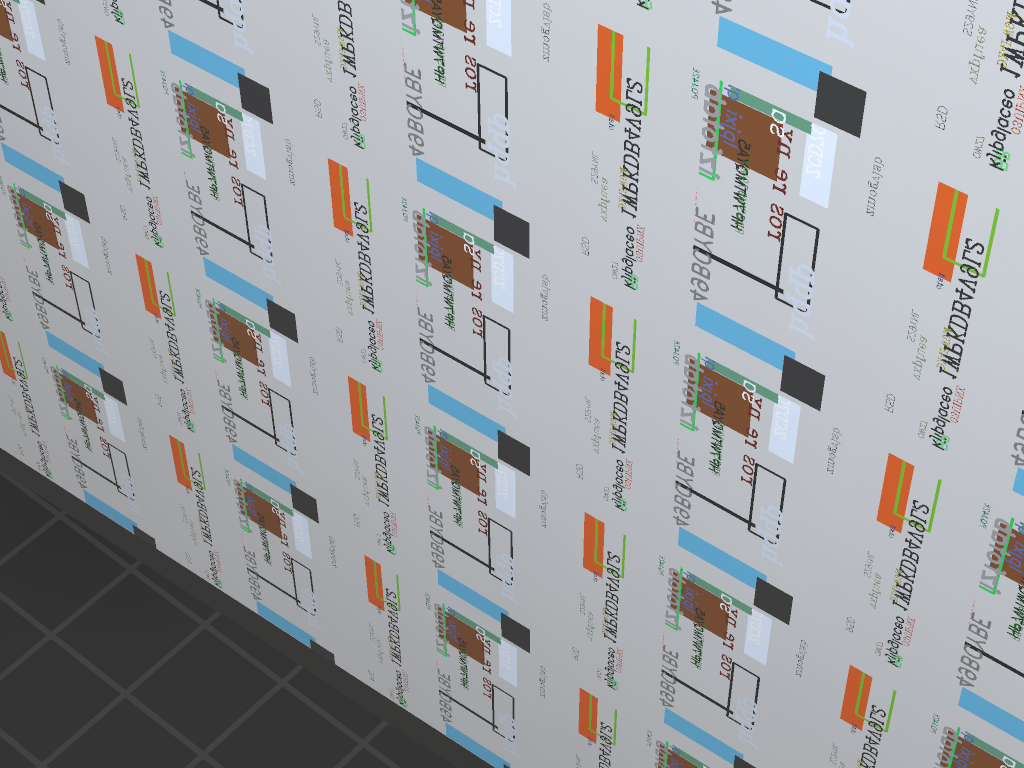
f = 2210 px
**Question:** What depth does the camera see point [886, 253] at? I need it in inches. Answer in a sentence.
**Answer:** It's 11.6 in away.

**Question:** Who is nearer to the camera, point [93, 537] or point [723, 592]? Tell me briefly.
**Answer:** Point [723, 592], by the look of it.

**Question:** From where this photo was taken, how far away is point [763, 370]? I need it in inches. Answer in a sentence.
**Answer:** I'd estimate 12.8 in.

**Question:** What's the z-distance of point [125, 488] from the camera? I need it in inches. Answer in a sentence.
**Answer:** It's roughly 19.4 in from the lens.

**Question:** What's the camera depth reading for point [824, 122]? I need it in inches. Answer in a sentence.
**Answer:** I'd estimate 11.3 in.

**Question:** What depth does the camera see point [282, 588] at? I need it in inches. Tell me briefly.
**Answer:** Roughly 18.7 in from the viewpoint.

